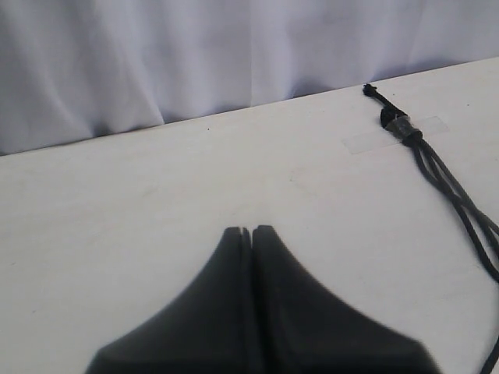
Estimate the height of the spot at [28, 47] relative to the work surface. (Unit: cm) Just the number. 15.3
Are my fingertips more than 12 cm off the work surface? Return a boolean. true
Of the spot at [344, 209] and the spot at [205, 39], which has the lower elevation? spot at [344, 209]
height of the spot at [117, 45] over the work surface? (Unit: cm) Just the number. 13.9
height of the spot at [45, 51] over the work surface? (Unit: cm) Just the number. 14.5
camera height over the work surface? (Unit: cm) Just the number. 36.0
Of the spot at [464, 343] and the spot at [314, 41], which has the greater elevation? spot at [314, 41]
